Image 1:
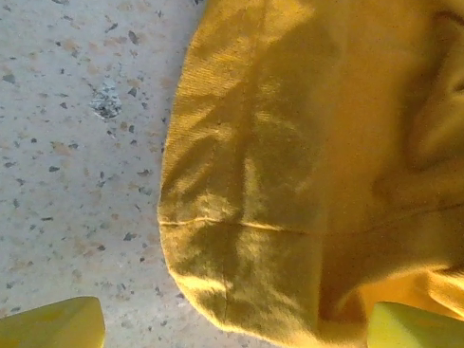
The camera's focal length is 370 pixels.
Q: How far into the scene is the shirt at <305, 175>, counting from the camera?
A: About 10.0 cm.
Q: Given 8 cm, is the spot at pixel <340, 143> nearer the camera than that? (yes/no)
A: No.
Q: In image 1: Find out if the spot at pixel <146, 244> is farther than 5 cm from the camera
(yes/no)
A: Yes.
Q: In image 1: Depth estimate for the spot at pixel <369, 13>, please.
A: About 11.1 cm.
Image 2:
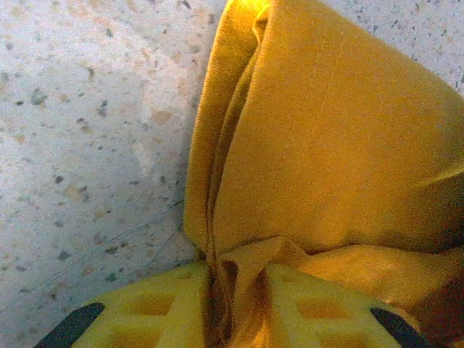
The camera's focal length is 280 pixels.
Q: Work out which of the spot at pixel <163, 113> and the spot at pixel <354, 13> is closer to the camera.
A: The spot at pixel <163, 113>.
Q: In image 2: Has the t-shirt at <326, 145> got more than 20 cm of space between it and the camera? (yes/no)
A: No.
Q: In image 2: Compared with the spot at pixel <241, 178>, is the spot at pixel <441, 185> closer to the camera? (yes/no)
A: No.
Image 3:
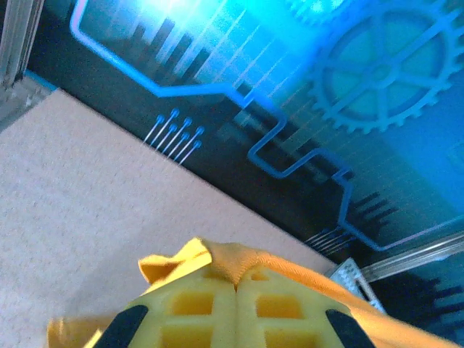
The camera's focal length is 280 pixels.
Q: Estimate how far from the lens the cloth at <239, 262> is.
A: About 8.7 cm.
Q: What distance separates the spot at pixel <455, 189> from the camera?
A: About 73.2 cm.
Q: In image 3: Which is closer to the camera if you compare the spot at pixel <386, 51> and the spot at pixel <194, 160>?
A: The spot at pixel <386, 51>.
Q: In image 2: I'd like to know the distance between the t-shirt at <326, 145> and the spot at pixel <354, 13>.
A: About 5.5 cm.
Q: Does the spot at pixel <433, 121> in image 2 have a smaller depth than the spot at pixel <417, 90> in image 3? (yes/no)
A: Yes.
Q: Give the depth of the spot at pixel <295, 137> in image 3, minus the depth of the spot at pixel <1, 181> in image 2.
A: 62.0 cm.
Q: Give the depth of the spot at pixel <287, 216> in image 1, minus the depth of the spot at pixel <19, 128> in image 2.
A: 3.6 cm.
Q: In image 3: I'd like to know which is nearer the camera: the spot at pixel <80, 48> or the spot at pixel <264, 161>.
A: The spot at pixel <80, 48>.
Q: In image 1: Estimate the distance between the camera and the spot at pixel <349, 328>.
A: About 10.2 cm.
